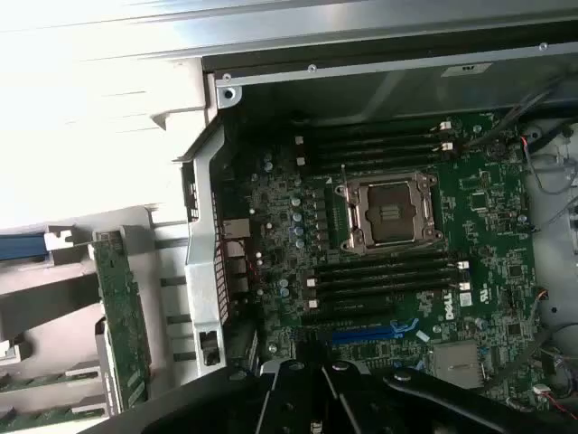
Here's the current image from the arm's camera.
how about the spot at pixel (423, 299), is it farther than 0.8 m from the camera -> No
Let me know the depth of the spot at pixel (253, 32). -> About 0.195 m
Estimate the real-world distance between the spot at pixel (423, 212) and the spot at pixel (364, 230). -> About 0.062 m
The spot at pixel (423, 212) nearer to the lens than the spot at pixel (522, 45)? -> No
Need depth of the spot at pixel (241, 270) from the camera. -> About 0.341 m
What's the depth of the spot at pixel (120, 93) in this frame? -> About 0.371 m
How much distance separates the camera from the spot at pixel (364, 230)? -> About 0.352 m
